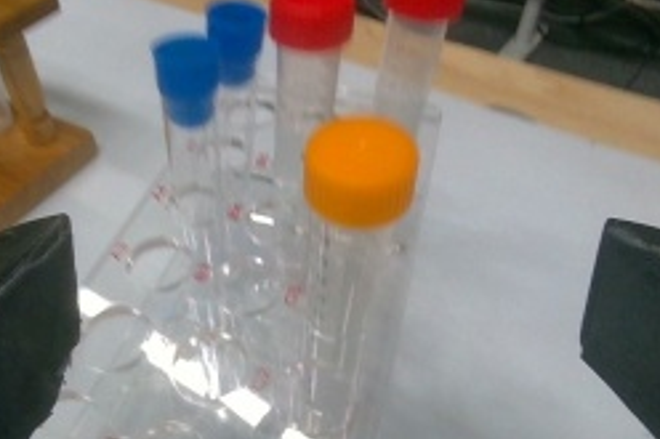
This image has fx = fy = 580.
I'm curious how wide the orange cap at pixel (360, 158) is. about 0.020 metres
